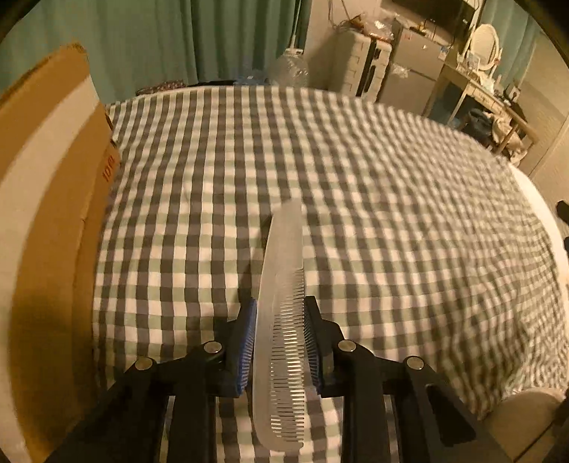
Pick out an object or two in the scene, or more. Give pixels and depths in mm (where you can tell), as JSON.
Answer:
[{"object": "open cardboard box", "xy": [52, 221]}, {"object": "gray-and-white checked bedspread", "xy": [380, 199], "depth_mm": 213}, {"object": "translucent white comb", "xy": [281, 326], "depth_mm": 122}]

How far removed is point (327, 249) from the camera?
0.180 metres

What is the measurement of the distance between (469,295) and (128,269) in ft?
1.031

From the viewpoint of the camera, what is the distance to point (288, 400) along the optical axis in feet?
0.304

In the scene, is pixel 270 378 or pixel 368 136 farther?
pixel 368 136

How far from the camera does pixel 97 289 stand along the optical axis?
0.138m

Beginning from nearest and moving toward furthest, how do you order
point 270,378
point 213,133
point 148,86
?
point 270,378 → point 213,133 → point 148,86

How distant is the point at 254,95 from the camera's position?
0.868 feet

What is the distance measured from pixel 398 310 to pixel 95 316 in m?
0.243

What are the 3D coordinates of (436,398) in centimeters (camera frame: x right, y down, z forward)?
(5.0, 5.2, 4.6)

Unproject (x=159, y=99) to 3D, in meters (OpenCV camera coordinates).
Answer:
(-0.170, -0.186, 0.245)

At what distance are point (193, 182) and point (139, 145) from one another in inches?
4.32

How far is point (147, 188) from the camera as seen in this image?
19.1cm

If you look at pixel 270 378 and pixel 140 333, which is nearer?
pixel 270 378

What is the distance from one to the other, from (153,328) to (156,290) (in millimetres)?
29

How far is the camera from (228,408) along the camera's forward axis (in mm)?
112

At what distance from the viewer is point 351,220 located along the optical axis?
0.647 ft

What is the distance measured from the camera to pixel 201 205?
0.187 metres
